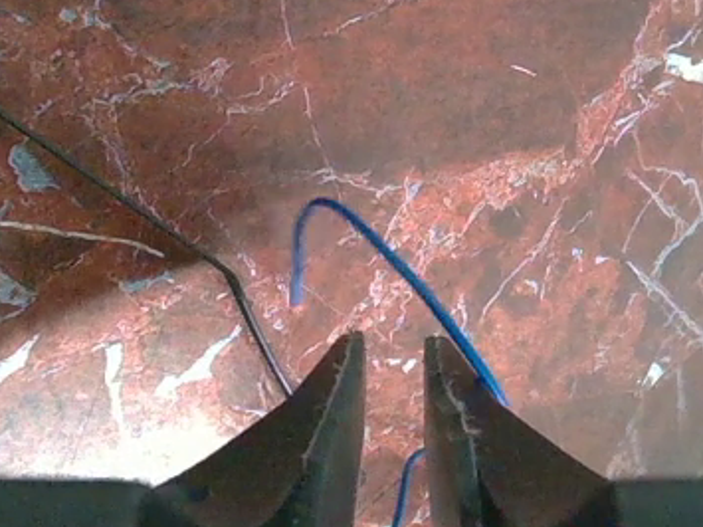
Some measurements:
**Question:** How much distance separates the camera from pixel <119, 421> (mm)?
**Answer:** Approximately 157 millimetres.

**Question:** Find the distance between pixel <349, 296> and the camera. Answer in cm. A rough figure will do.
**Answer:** I'd say 18 centimetres.

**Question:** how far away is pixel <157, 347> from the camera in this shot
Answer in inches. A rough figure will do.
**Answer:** Roughly 6 inches.

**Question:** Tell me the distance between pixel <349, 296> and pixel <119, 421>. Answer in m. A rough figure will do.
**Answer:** roughly 0.06 metres

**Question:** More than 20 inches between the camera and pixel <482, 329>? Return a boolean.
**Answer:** False

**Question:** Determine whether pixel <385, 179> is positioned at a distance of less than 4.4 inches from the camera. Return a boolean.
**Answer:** False

